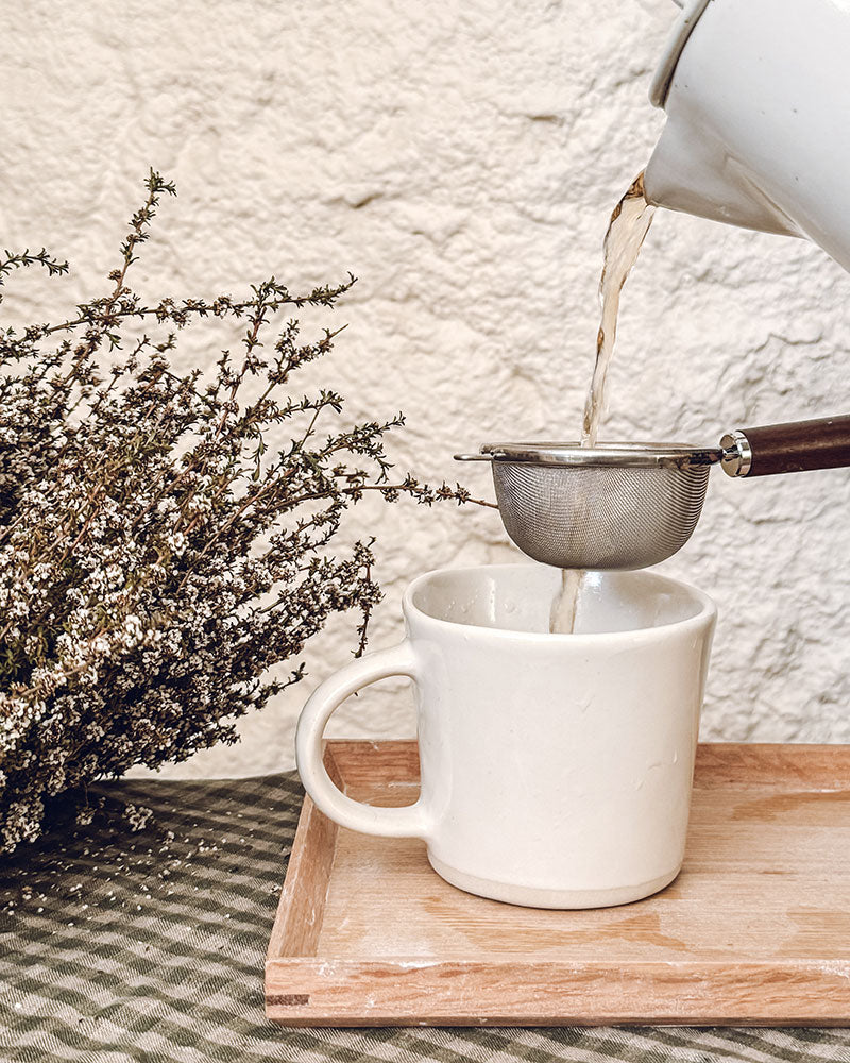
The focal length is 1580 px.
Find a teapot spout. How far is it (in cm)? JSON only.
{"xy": [708, 182], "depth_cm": 43.4}
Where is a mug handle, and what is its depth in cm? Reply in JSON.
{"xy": [315, 753], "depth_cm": 46.4}
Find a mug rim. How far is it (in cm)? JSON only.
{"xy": [559, 636], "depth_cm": 43.7}
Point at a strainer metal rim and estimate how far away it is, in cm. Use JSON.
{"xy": [599, 455], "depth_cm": 47.0}
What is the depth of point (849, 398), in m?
0.596
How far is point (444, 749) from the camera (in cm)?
45.9
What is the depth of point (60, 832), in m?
0.521
